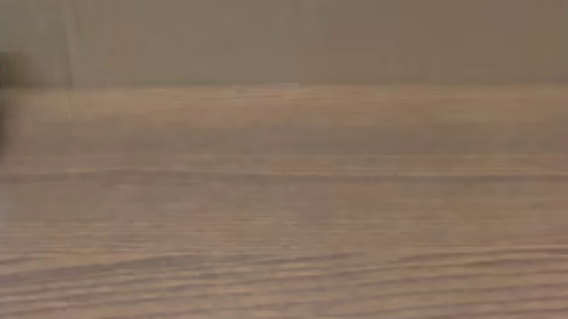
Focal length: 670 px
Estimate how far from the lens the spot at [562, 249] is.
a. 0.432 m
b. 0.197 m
a
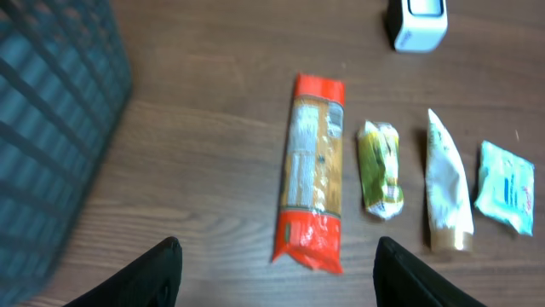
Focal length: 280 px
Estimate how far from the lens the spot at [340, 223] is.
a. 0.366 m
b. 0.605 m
a
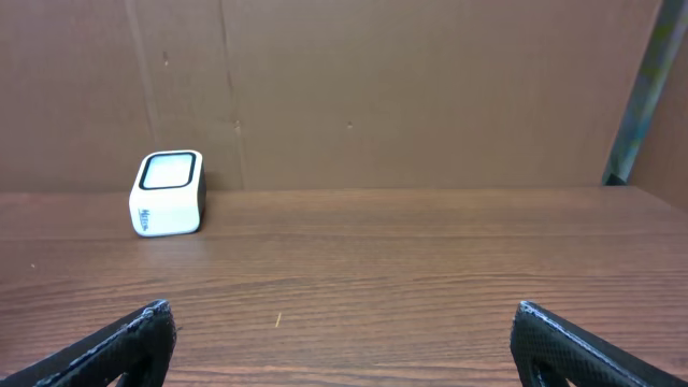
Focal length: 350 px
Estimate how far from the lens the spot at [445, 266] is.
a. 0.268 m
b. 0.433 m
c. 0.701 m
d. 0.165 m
b
